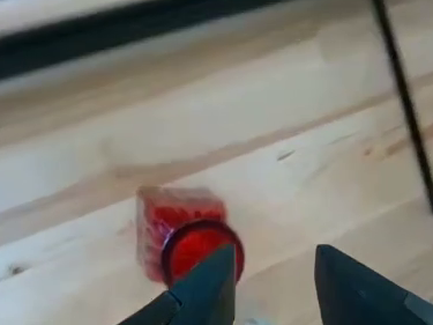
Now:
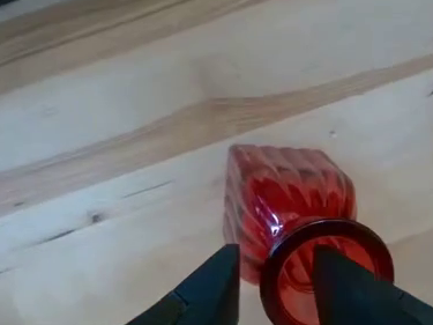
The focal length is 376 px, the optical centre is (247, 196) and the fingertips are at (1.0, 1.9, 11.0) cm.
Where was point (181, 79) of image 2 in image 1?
[90, 154]
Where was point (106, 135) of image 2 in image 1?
[30, 198]
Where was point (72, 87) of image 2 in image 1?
out of view
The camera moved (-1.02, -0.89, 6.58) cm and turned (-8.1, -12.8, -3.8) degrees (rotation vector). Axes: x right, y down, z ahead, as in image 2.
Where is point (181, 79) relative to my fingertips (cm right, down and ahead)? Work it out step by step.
Match in image 1: (90, 154)
Lens distortion: small
Corrected for the turn = (90, 154) rotated by (8.1, 12.8, 3.8) degrees = (184, 96)
Shift in y = 96 - 79 = 17 px
Pixels from centre = 96 - 196 = -100 px
Depth = (focal length · move down - pixels from centre · move ahead) / shift = (376 · (-0.89) - (-100) · 6.58) / 17 = (-334.64 - (-658)) / 17 = 323.36 / 17 = 19.0 cm
Right of the camera = (x - centre x) · depth / focal length = (181 - 247) · 19.0 / 376 = -3.3 cm
Down from the camera = (y - centre y) · depth / focal length = (79 - 196) · 19.0 / 376 = -5.9 cm
From the fingertips = (right, down, depth) - fingertips = (-3.3, -5.9, 19.0) - (1.0, 1.9, 11.0) = (-4.3, -7.8, 8.0) cm
Is that point where the fingertips would close? no
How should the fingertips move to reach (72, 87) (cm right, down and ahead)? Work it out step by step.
Match in image 1: out of view, so can't triangulate
Depth ≈ 18.6 cm
Right of the camera = (x - centre x) · depth / focal length = (72 - 247) · 18.6 / 376 = -8.7 cm
Down from the camera = (y - centre y) · depth / focal length = (87 - 196) · 18.6 / 376 = -5.4 cm
From the fingertips = (right, down, depth) - fingertips = (-8.7, -5.4, 18.6) - (1.0, 1.9, 11.0) = (-9.7, -7.3, 7.6) cm
Is that point where the fingertips would close? no
